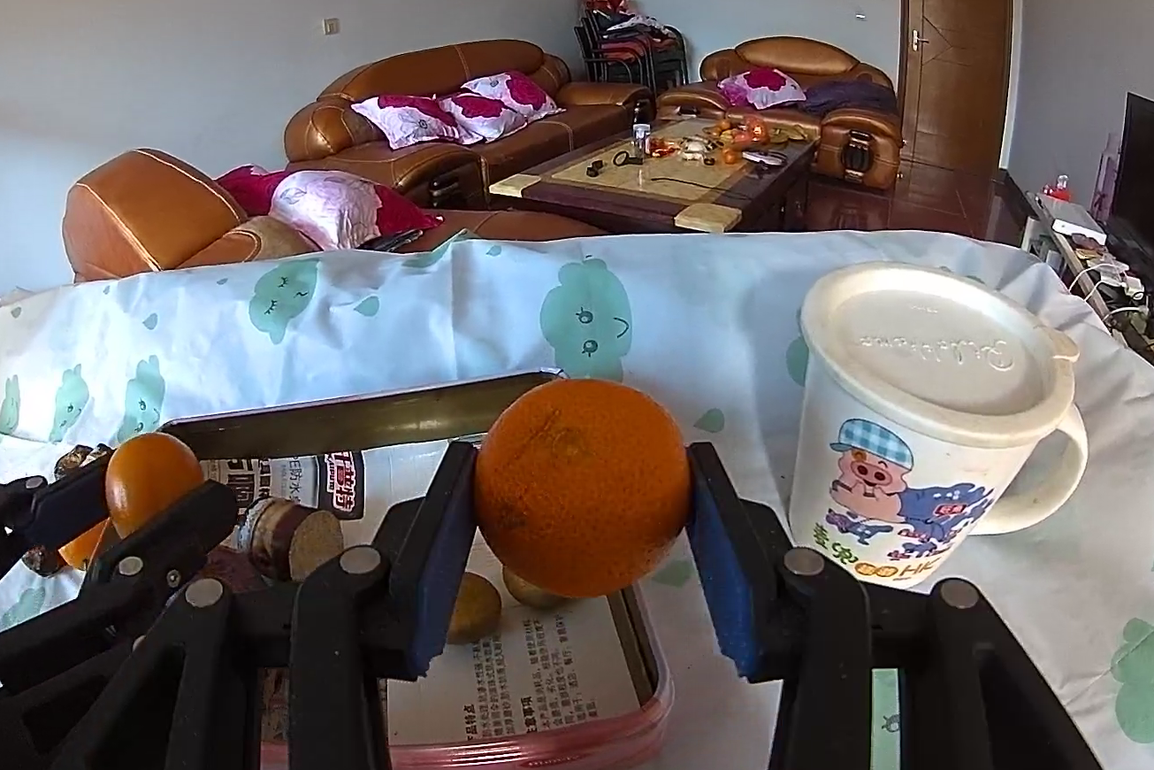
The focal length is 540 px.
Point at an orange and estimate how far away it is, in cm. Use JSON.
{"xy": [582, 466], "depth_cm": 9.9}
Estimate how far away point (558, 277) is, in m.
0.274
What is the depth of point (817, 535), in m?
0.171
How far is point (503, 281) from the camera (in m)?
0.278
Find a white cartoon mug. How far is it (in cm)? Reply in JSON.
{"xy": [941, 391], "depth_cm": 12.9}
